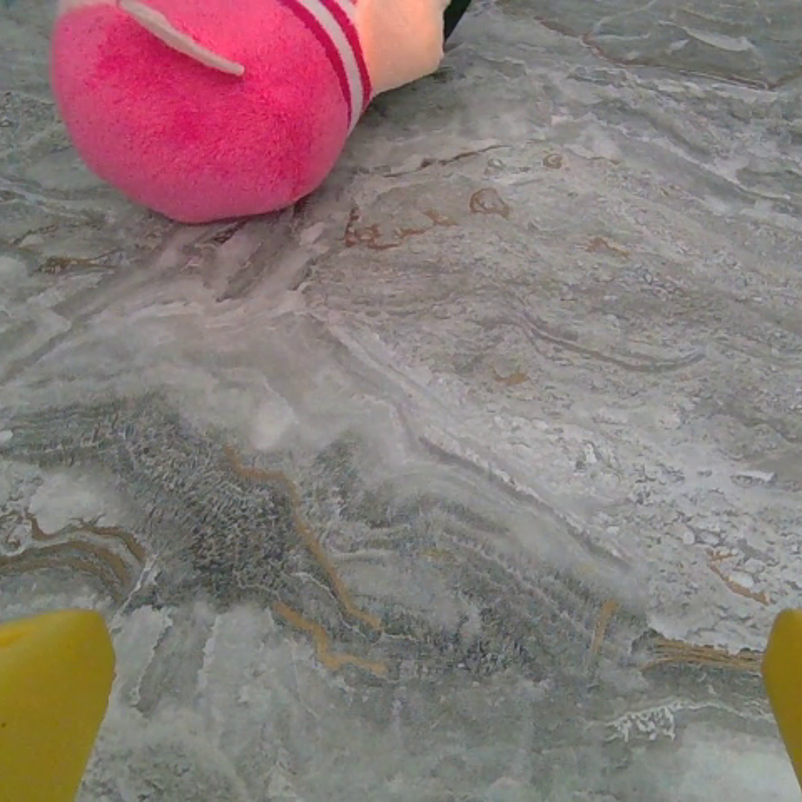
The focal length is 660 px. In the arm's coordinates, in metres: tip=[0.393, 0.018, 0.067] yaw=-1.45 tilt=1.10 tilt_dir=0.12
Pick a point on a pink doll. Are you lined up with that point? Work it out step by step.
Pink doll: pixel (213, 109)
Where the gripper would land if it went straight down: (437, 723)
Gap right in the picture: about -0.060 m
Gap up in the picture: about 0.142 m
Picture right, in the arm's axes = (cos(yaw), sin(yaw)) = (cos(-1.45), sin(-1.45)) = (0.121, -0.993)
Picture up, in the arm's axes = (-sin(yaw), cos(yaw)) = (0.993, 0.121)
Move = gap right * picture right + gap up * picture up = -0.060 * (0.121, -0.993) + 0.142 * (0.993, 0.121) = (0.134, 0.077) m
New position = tip + move = (0.393, 0.018) + (0.134, 0.077) = (0.527, 0.095) m
Length of the move = sqrt(0.134^2 + 0.077^2) = 0.155 m
Lined up (within 0.02 m)? 0.155 >= 0.02, so no
